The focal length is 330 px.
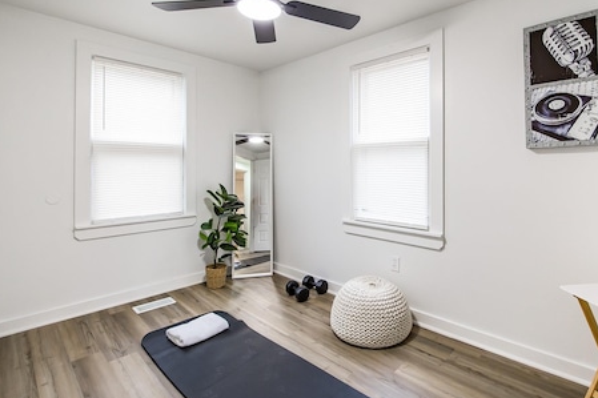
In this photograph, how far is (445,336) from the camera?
8.20ft

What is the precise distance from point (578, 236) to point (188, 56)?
380cm

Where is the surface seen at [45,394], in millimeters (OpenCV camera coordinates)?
(-1374, 1070, 2165)

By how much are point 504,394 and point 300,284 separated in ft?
7.03

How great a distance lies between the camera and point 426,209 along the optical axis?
259 centimetres

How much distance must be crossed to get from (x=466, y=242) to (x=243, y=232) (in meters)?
2.43

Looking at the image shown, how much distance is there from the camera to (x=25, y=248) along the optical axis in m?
2.95

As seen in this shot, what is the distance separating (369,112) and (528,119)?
1.39m

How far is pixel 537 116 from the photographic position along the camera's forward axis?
6.07 ft

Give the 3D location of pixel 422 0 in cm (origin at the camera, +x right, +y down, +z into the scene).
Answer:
(92, -146, 219)

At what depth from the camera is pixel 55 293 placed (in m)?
3.10

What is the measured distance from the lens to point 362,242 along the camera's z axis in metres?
3.10

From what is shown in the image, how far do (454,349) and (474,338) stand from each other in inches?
6.9

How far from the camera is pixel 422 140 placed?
2.55 metres

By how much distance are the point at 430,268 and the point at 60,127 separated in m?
3.26

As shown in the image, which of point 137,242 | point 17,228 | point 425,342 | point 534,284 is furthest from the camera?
point 137,242

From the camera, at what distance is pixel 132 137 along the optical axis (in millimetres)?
3405

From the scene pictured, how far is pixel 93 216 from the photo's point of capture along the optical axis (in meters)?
3.27

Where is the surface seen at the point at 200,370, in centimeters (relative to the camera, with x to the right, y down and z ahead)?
(-58, 106, 227)

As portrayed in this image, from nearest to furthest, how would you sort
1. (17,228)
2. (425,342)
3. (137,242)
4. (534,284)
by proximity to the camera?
(534,284)
(425,342)
(17,228)
(137,242)

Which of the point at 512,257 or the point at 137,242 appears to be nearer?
the point at 512,257

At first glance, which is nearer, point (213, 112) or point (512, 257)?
point (512, 257)

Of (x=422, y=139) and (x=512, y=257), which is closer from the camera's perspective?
(x=512, y=257)
